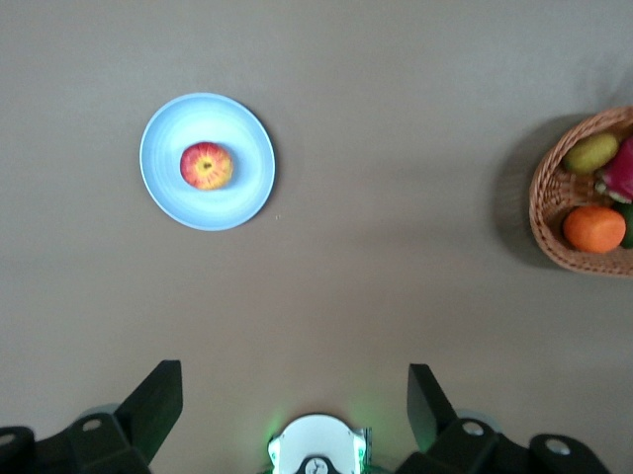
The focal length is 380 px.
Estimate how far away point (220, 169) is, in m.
0.526
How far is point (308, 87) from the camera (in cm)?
55.6
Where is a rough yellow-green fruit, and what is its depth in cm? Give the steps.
Location: (591, 152)
Edge pixels: (583, 139), (600, 167)
Size in the image = sqrt((600 - 583)^2 + (167 - 139)^2) = 33 px
True size: about 4.5 cm
Depth = focal length * true size / size in the image = 380 * 4.5 / 33 = 51.8 cm
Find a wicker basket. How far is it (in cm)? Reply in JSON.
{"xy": [557, 190], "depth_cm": 59.1}
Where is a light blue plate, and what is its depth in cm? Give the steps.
Location: (192, 118)
Edge pixels: (207, 93), (207, 229)
Size in the image = 229 - 93 = 136 px
True size: about 19.8 cm
Depth = focal length * true size / size in the image = 380 * 19.8 / 136 = 55.3 cm
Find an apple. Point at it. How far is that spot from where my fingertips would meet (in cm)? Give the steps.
Where the fingertips would meet: at (295, 386), depth: about 16.4 cm
Apple: at (205, 162), depth: about 52.1 cm
Ahead = object depth - fingertip depth = 52.1 - 16.4 = 35.7 cm
Right of the fingertips: about -14.5 cm
Down from the fingertips: about -17.0 cm
Straight-line distance = sqrt(ahead^2 + right^2 + down^2) = sqrt(35.7^2 + (-14.5)^2 + (-17.0)^2) = 42.1 cm
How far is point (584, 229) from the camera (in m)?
0.560
